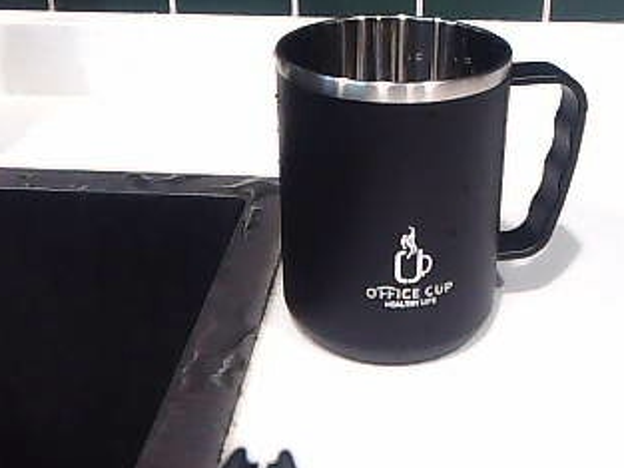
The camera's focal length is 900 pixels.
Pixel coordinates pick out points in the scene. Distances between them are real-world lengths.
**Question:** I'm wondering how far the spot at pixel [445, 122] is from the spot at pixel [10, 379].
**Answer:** 328 millimeters

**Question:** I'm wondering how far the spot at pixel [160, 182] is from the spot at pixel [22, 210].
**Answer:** 70 millimeters

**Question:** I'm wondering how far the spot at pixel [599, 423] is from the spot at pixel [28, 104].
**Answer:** 412 millimeters

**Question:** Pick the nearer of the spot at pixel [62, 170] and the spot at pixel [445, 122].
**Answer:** The spot at pixel [445, 122]

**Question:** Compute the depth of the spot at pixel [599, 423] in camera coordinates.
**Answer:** 308 millimeters

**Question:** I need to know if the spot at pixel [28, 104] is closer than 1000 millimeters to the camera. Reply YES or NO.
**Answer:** YES

